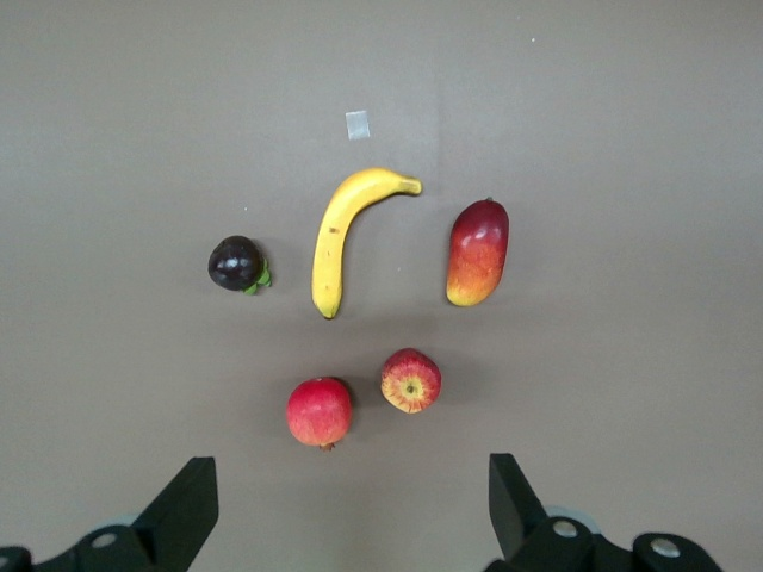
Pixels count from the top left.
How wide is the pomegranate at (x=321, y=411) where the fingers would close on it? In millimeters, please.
76
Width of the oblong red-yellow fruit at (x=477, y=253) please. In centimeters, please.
6.0
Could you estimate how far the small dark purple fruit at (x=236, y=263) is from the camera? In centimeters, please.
50.5
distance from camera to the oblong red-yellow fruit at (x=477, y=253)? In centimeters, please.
49.3
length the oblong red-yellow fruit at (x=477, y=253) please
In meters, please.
0.115
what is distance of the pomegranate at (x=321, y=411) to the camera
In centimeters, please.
52.1
